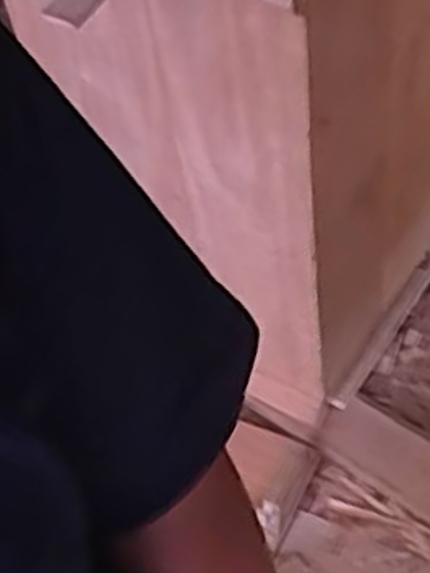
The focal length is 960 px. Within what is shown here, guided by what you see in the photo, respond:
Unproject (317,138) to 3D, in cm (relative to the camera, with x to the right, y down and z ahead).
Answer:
(11.9, -17.2, 110.7)

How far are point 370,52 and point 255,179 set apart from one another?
20.3 centimetres

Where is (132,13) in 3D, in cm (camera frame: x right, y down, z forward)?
(-9.2, -30.5, 107.4)

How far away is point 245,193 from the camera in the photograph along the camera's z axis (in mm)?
1171

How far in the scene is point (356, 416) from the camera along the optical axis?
156.0cm

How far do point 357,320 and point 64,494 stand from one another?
128.3 centimetres

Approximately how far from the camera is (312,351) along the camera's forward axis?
1.451m

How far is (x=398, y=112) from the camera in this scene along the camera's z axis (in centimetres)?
129.1

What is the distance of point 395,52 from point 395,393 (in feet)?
2.179

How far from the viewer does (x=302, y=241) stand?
1.245 metres

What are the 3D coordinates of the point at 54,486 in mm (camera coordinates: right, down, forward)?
(-43, 54, 271)

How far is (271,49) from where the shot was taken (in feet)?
3.266

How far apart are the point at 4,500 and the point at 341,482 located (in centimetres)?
133.7

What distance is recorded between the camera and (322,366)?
152.0 cm

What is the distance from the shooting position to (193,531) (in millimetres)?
432

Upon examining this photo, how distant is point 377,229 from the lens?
1418 millimetres

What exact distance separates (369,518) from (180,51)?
2.669ft

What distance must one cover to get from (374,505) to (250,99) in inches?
29.03
